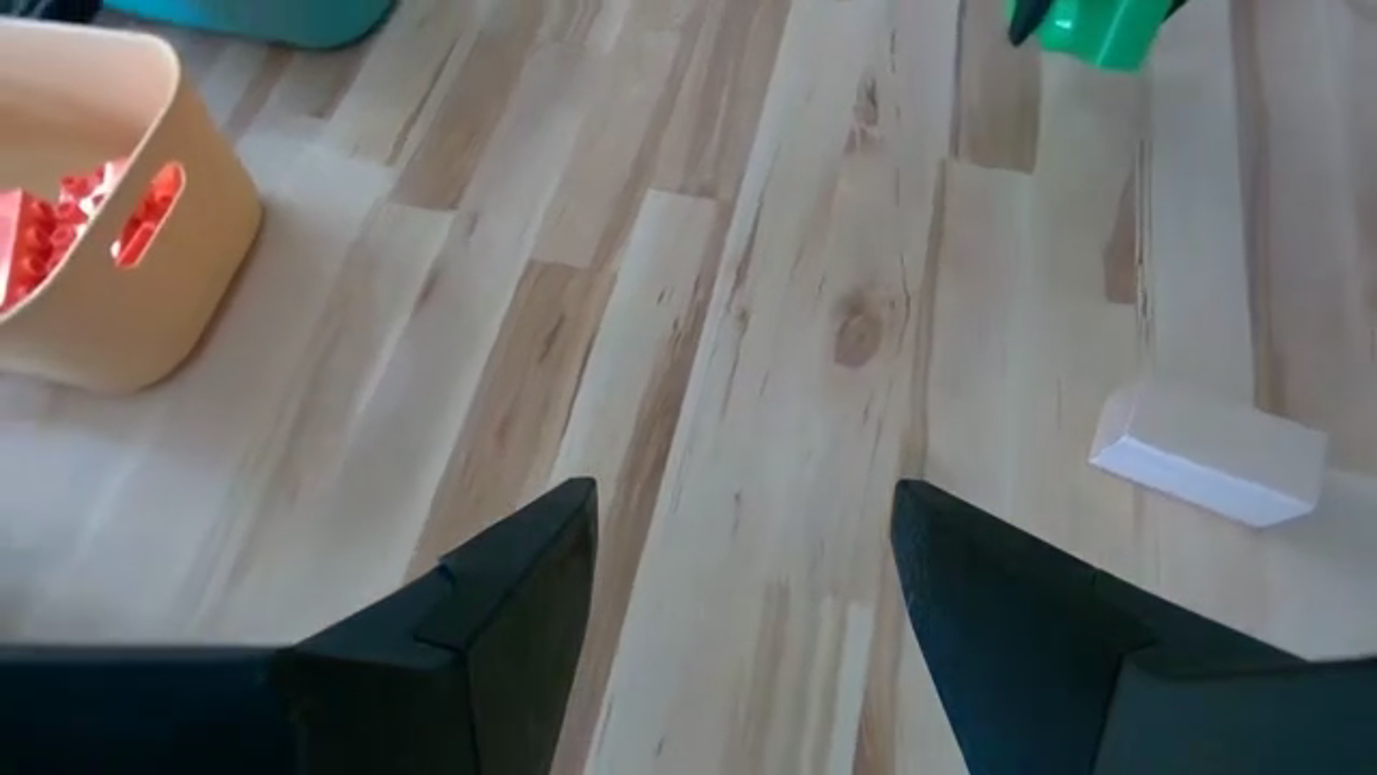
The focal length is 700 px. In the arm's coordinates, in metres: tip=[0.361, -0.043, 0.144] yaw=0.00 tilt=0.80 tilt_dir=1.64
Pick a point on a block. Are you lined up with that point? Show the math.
Block: pixel (1231, 459)
Where the gripper would land if lowered vertically: (756, 635)
Offset right in the image ≈ 0.163 m
Offset up in the image ≈ 0.051 m
Image right, in the arm's axes = (cos(yaw), sin(yaw)) = (cos(0.00), sin(0.00)) = (1.000, 0.000)
Image up, in the arm's axes = (-sin(yaw), cos(yaw)) = (0.000, 1.000)
Move = offset right × image right + offset up × image up = 0.163 × (1.000, 0.000) + 0.051 × (0.000, 1.000) = (0.163, 0.051) m
Target = tip + move = (0.361, -0.043) + (0.163, 0.051) = (0.524, 0.008) m
Length of the move = √(0.163² + 0.051²) = 0.171 m
Lined up (within 0.02 m)? 0.171 ≥ 0.02, so no
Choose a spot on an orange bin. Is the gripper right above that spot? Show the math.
Orange bin: pixel (102, 104)
Where the gripper would land if lowered vertically: (756, 635)
Offset right in the image ≈ -0.297 m
Offset up in the image ≈ 0.232 m
Image right, in the arm's axes = (cos(yaw), sin(yaw)) = (cos(0.00), sin(0.00)) = (1.000, 0.000)
Image up, in the arm's axes = (-sin(yaw), cos(yaw)) = (0.000, 1.000)
Move = offset right × image right + offset up × image up = -0.297 × (1.000, 0.000) + 0.232 × (0.000, 1.000) = (-0.297, 0.232) m
Target = tip + move = (0.361, -0.043) + (-0.297, 0.232) = (0.064, 0.189) m
Length of the move = √((-0.297)² + 0.232²) = 0.377 m
Lined up (within 0.02 m)? 0.377 ≥ 0.02, so no
